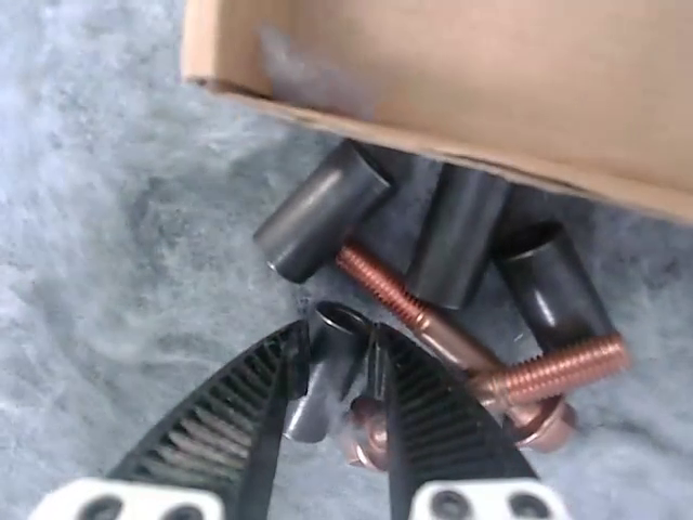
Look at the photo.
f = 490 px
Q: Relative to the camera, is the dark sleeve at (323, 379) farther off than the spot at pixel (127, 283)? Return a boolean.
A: False
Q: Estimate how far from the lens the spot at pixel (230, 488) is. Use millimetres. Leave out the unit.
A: 77
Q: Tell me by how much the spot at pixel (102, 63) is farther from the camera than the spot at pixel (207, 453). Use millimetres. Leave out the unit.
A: 64
